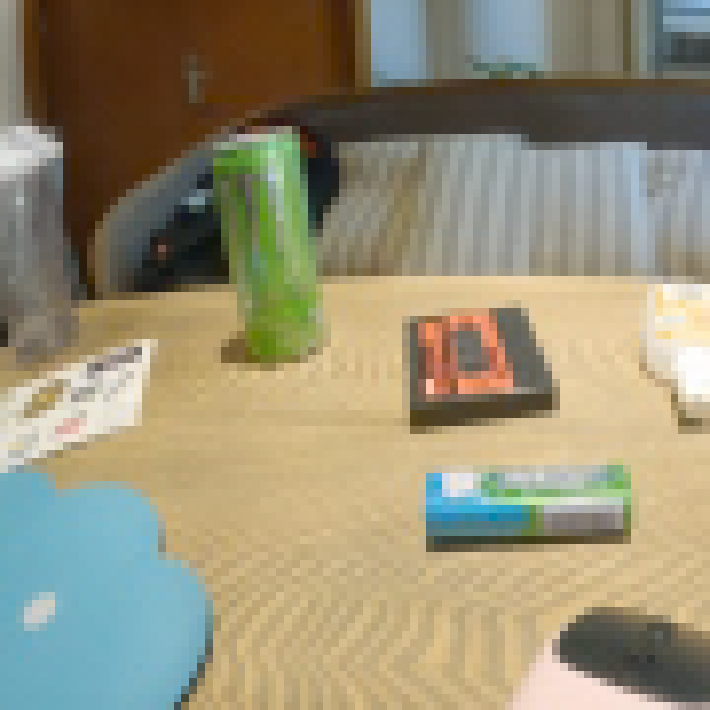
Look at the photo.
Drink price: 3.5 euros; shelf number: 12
Is it the small green-blue box located at <524, 508> or the green cylinder located at <272, 240> that's closer to the camera? Reply in plain English.
That would be the small green-blue box.

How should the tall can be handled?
Grip gently and keep it upright

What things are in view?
A green can, a black box with an orange-red label, a blue and green pack, a blue scalloped mat, a printed paper and striped cushions are around a wooden table.

In terms of distance to the camera, which is greater: the printed paper located at <27, 414> or point <106, 611>? Reply in plain English.
The printed paper located at <27, 414>, I'd say.

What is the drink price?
The drink price is 3.5 euros.

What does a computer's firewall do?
It filters network traffic to block unwanted connections.

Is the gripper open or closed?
Can't tell, no jaws clearly visible

